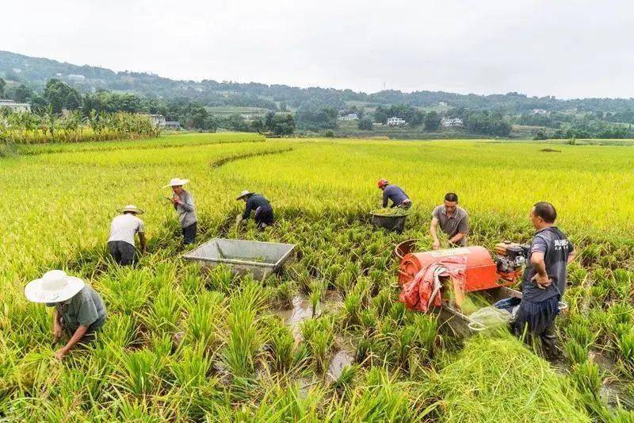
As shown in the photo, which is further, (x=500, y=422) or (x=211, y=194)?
(x=211, y=194)

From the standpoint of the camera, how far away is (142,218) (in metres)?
6.73

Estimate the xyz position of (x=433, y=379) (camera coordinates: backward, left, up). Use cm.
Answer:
(-286, -90, -130)

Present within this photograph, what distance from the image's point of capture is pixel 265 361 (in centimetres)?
312

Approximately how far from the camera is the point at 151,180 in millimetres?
11609

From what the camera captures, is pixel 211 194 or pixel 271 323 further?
pixel 211 194

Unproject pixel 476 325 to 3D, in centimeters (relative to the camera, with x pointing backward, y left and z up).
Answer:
(-315, -136, -97)

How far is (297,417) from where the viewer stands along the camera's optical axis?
2.33 meters

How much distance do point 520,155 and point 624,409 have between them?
2124 centimetres

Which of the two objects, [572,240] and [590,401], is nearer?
[590,401]

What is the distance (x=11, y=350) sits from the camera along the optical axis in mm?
2762

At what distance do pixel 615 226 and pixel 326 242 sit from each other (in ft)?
16.4

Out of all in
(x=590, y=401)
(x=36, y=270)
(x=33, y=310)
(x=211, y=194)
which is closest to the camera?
(x=590, y=401)

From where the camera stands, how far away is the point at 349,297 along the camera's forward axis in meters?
3.97

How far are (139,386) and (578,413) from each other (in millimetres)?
2872

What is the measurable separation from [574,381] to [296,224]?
16.8 ft

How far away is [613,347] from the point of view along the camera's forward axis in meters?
3.41

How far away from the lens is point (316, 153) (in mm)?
20281

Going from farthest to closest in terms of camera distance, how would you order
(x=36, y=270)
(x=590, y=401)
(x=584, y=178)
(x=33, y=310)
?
(x=584, y=178), (x=36, y=270), (x=33, y=310), (x=590, y=401)

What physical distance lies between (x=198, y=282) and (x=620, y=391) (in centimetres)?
404

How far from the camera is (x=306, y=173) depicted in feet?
41.2

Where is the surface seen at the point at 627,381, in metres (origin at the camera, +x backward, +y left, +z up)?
(-3.06, -2.56, -1.40)

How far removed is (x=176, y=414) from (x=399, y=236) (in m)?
4.48
